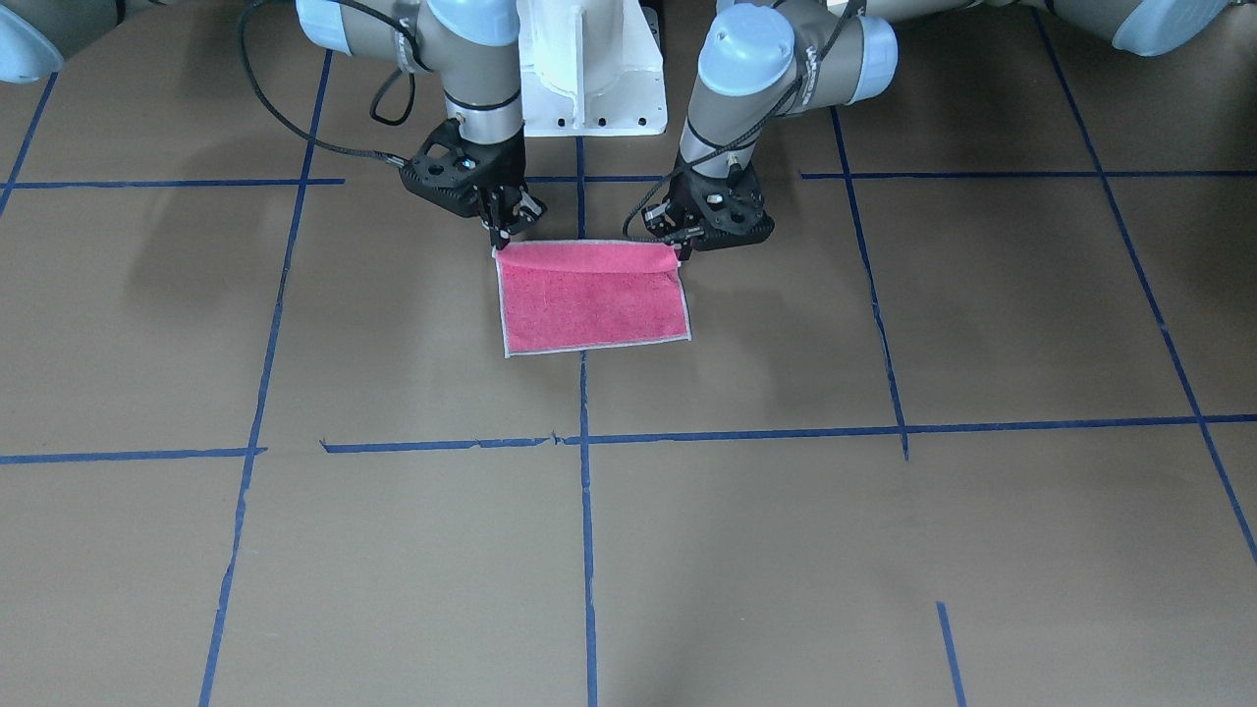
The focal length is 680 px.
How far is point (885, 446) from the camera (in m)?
0.85
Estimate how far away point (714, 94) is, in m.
0.61
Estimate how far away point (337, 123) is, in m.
1.02
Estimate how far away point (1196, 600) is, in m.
0.79
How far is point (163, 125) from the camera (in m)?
1.00
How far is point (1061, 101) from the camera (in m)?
1.10
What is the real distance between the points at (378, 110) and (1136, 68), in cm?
123.5
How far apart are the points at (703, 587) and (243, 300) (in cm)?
69.1
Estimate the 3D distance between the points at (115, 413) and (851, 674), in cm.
91.1
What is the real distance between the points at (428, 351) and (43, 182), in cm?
61.4
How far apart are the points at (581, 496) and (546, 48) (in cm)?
64.6
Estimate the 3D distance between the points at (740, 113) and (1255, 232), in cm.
92.1
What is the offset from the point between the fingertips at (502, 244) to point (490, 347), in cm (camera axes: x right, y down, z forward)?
-2.1, 12.9, 3.1
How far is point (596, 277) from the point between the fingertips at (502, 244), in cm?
13.8
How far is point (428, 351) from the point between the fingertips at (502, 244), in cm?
16.9
